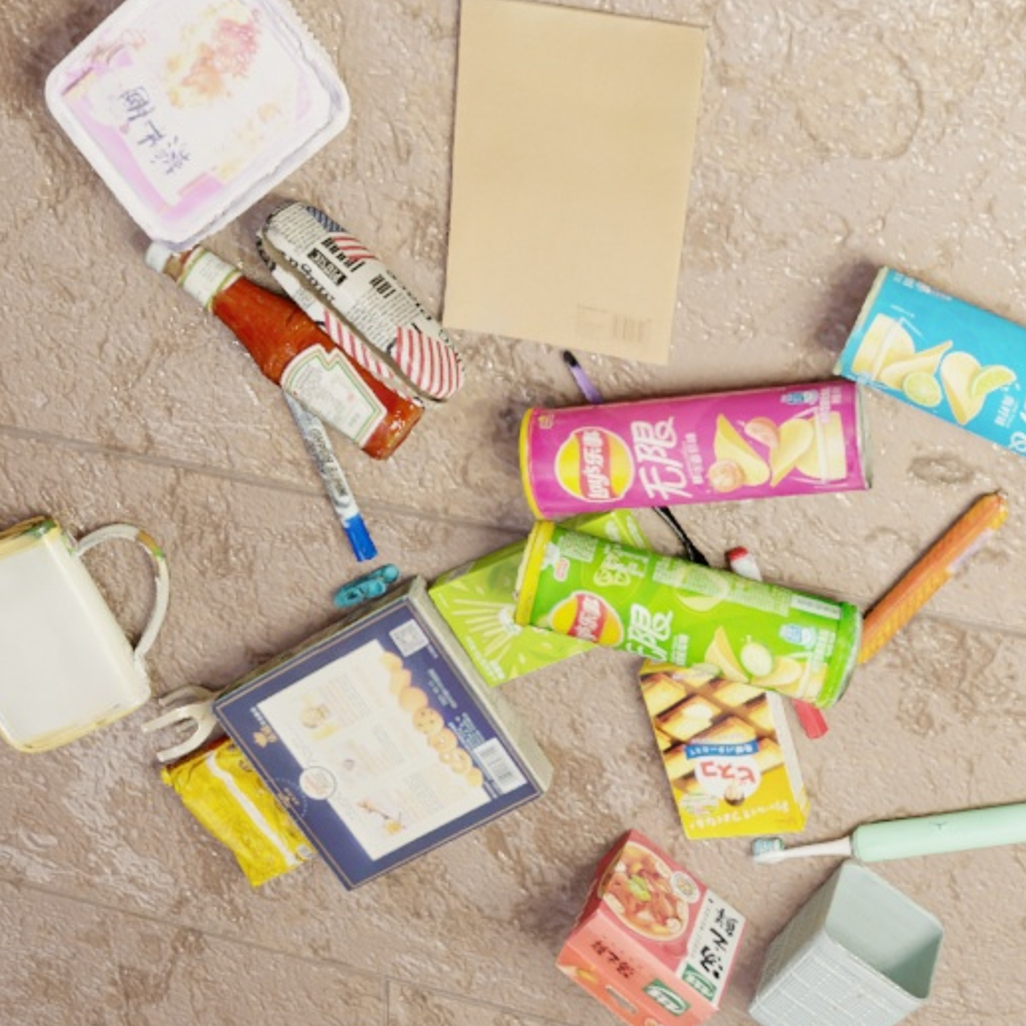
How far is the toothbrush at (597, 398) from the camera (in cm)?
119.1
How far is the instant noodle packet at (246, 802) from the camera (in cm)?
140.4
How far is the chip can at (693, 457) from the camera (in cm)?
112.7
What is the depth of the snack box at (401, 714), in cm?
131.7
